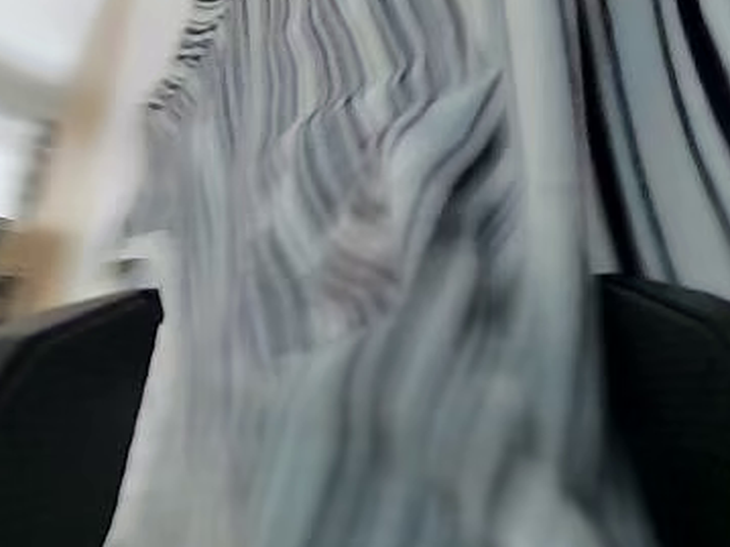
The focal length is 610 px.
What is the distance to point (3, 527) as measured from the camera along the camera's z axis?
5.9cm

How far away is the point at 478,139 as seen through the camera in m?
0.12

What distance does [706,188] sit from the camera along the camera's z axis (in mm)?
100

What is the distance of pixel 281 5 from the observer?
20.7 centimetres

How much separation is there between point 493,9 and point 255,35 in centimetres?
12.9

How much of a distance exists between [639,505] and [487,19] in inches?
3.77

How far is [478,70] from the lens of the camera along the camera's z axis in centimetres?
12.7

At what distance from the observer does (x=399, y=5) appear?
6.07 inches

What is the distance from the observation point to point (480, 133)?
118 millimetres

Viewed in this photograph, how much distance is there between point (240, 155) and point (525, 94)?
14.1 cm

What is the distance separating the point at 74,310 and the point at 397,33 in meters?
0.11

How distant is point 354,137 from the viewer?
0.16 m

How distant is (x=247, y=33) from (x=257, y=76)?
0.086 ft

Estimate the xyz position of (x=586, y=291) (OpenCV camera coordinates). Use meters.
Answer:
(0.033, 0.003, 0.093)

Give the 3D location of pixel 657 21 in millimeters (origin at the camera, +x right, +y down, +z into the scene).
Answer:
(50, -43, 109)

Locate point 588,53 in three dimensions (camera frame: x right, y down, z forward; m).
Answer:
(0.040, -0.040, 0.114)

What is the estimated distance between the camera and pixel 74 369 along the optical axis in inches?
2.83
